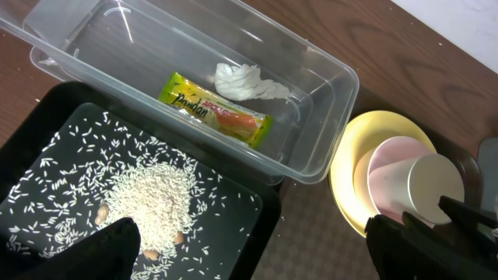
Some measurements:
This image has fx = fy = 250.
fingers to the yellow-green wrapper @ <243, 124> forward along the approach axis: 8.5 inches
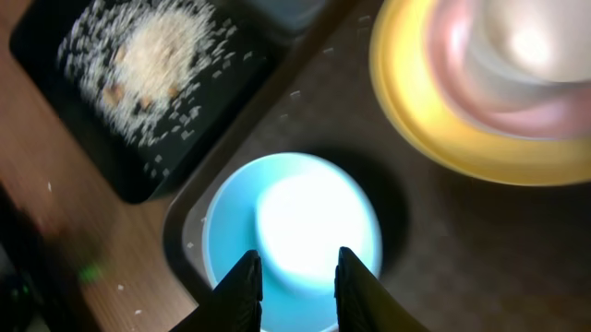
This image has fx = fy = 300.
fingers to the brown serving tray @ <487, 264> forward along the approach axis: 3.3 inches
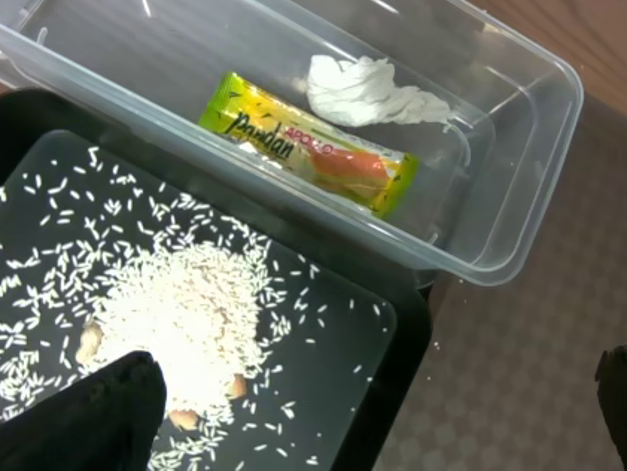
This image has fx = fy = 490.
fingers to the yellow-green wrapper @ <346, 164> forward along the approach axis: 8.6 inches
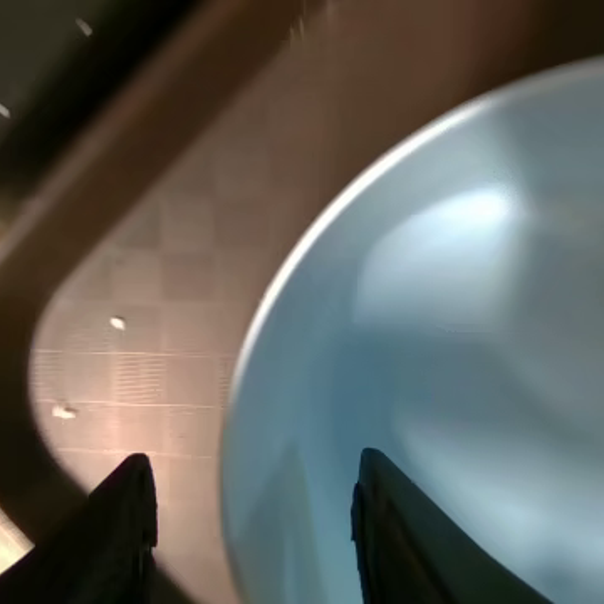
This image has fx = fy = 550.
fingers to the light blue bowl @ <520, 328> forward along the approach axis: 1.3 inches
